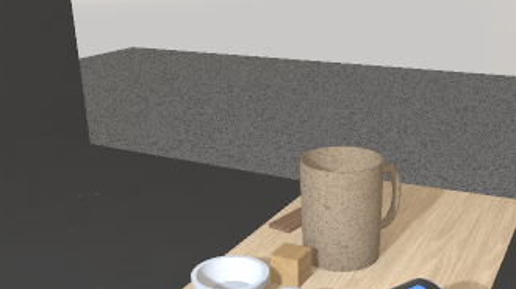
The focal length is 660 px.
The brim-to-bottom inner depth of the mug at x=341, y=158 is 10.5cm.
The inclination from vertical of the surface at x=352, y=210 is 1 degree.
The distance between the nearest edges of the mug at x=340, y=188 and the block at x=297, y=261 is 1.5cm.
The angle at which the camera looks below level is 17 degrees.
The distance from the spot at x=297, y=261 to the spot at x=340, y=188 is 8.5cm.
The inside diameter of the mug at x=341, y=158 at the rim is 8.5cm.
